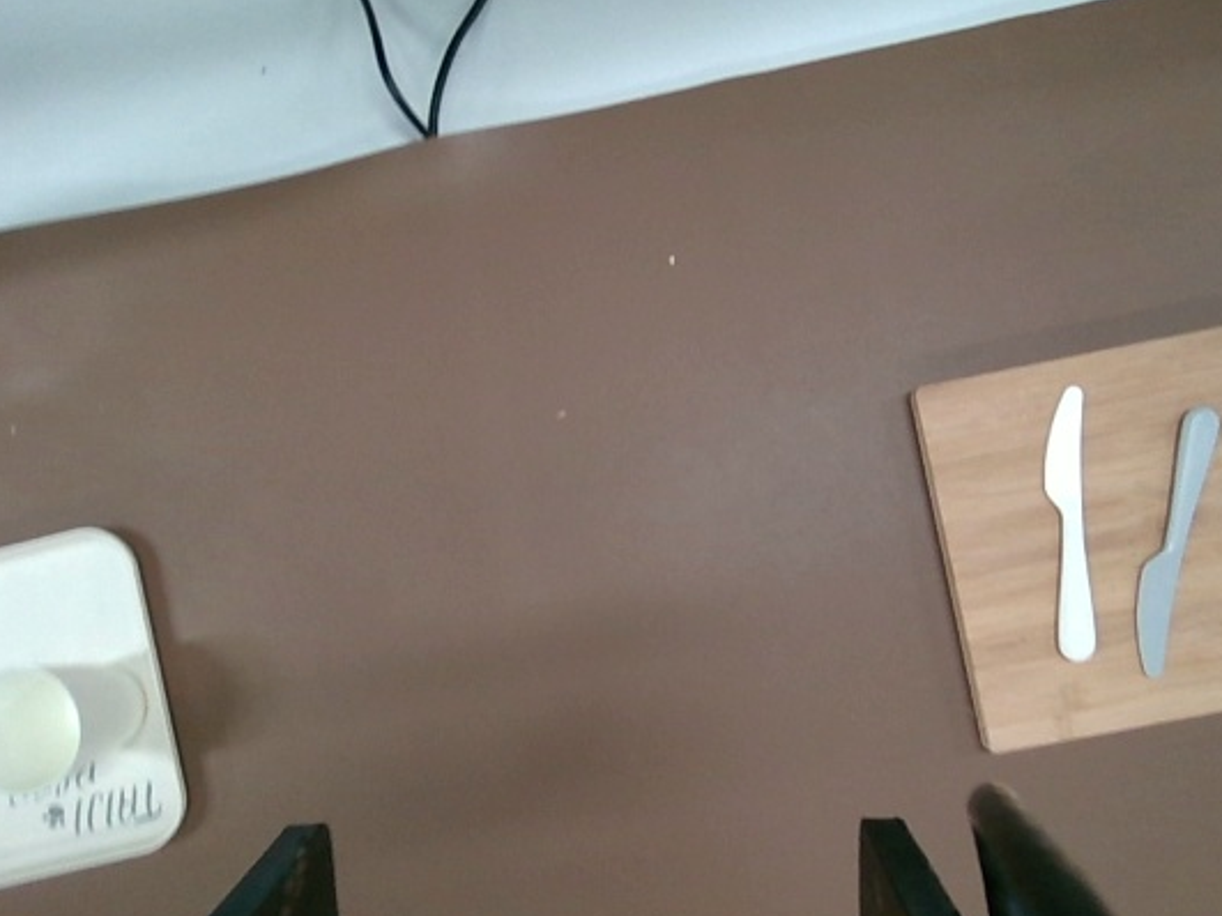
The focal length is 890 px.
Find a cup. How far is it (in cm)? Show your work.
Position in the image: (28, 726)
Endpoints: (42, 668), (60, 775)
Span in the image = sqrt((60 - 42)**2 + (775 - 668)**2) = 109 px
Physical span ~ 6.5 cm
Depth = focal length * physical span / span in the image = 890 * 6.5 / 109 = 53.1 cm
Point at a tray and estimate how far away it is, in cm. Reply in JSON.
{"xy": [5, 601], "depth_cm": 60.4}
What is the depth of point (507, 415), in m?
0.60
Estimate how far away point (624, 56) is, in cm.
60.4
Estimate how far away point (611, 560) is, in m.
0.59
